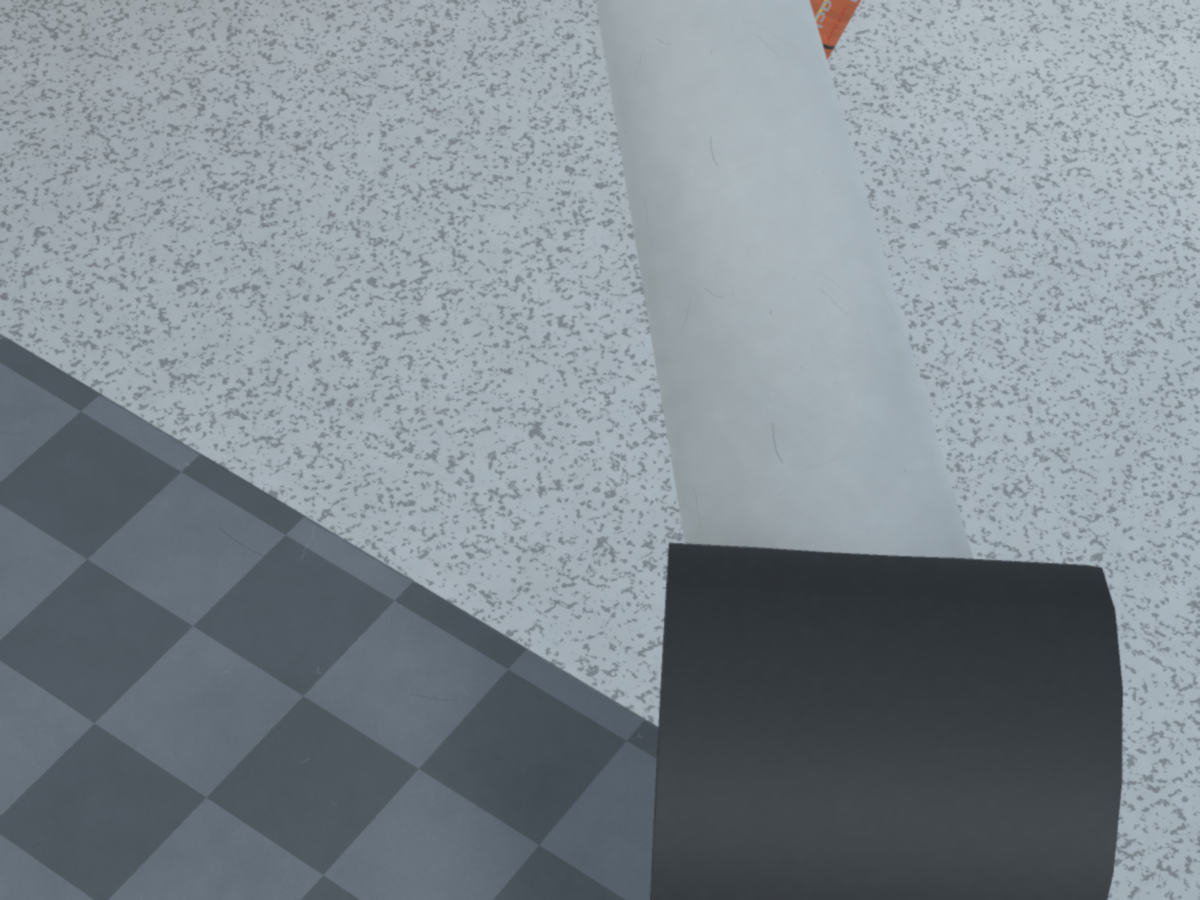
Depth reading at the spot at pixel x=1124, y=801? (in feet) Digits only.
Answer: 4.6
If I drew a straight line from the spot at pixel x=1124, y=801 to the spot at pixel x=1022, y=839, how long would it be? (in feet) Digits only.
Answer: 3.6
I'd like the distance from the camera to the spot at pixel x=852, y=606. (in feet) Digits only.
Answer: 1.1
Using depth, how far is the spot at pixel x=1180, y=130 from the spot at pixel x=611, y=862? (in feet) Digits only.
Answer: 4.0
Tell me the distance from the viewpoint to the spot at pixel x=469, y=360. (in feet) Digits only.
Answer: 5.3
